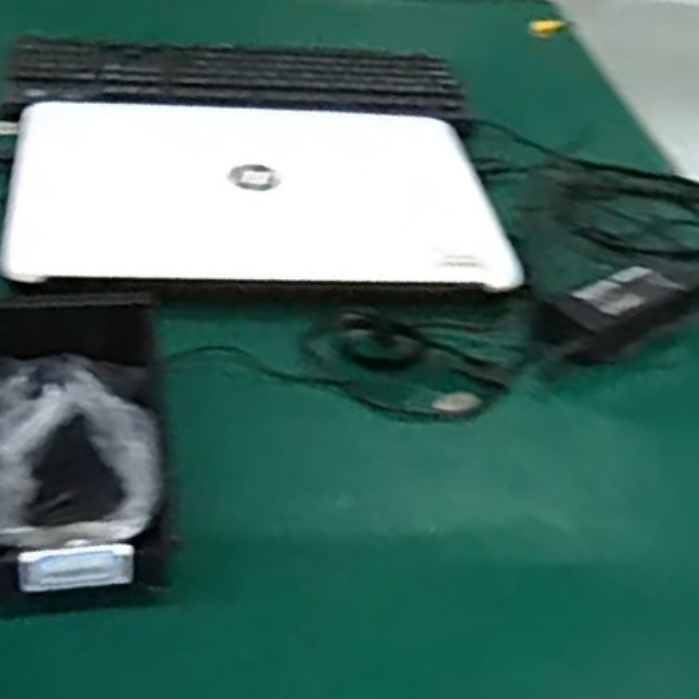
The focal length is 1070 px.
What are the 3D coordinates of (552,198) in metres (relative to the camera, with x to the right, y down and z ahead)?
(0.173, -0.132, 0.931)

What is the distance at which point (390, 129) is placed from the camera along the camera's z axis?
0.95 meters

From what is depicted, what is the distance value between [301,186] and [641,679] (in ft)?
1.43

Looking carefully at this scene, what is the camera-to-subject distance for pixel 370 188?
878mm

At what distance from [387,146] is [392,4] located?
1.239 feet

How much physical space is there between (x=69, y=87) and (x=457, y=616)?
0.59m

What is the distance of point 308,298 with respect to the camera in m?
0.79

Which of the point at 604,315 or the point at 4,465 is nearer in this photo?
the point at 4,465

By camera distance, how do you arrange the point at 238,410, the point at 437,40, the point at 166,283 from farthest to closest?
the point at 437,40 → the point at 166,283 → the point at 238,410

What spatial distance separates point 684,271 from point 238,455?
1.281 ft

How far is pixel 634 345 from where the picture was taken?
2.612 feet

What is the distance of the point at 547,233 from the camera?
2.947ft

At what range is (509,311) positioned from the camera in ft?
2.73

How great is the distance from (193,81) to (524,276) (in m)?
0.37

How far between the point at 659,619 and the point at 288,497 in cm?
24.4

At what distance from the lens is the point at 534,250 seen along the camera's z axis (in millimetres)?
877

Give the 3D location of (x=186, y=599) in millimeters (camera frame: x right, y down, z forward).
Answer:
(-89, 132, 595)

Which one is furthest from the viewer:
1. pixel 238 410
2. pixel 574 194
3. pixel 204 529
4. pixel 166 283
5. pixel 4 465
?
pixel 574 194

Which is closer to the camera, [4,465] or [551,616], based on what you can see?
[4,465]

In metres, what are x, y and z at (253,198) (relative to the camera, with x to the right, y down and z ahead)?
(-0.077, -0.122, 0.853)

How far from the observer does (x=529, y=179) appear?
94.9 cm

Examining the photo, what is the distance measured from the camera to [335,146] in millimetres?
922

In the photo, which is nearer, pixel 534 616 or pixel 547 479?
pixel 534 616
